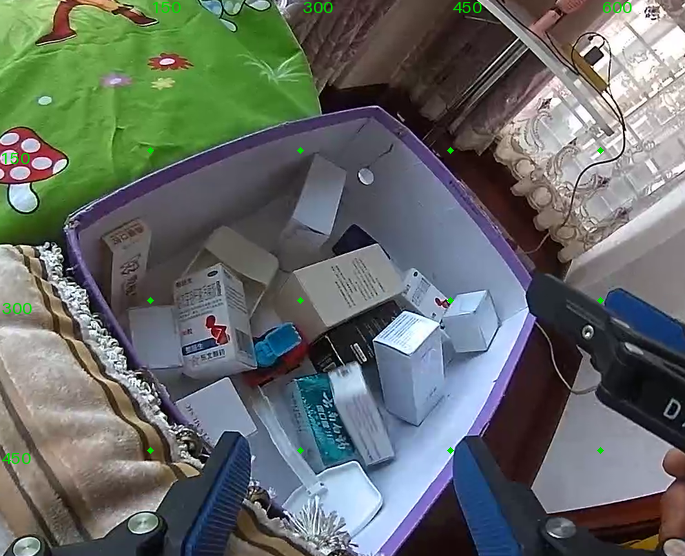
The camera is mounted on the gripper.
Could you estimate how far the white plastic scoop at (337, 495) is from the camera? Looks like 251 millimetres.
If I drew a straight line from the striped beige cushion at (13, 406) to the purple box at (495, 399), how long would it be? That's roughly 275 millimetres.
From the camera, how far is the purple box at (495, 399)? Depth: 272 millimetres.
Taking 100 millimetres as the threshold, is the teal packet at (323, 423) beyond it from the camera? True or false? True
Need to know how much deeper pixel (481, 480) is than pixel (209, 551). Looks like 21 millimetres.
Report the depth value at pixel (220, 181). About 289 millimetres from the camera.
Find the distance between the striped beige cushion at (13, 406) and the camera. It's about 85 millimetres away.
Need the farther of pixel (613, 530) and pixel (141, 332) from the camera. Pixel (613, 530) is the farther one.
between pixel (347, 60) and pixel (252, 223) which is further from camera Pixel (347, 60) sits farther back.
